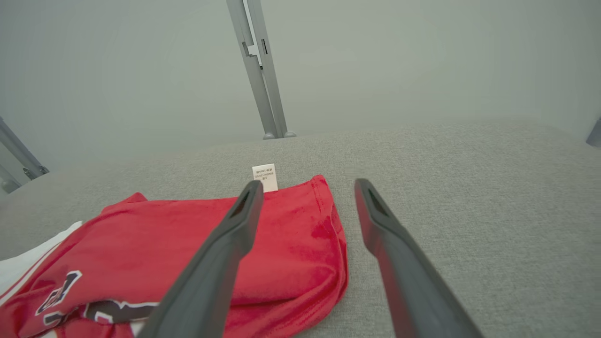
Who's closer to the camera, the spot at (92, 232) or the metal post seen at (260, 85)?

spot at (92, 232)

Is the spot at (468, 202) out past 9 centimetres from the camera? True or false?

true

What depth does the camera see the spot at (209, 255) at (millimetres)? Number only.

68

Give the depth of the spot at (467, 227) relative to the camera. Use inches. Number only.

8

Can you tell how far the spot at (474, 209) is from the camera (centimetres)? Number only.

22

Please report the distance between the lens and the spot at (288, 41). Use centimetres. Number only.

58

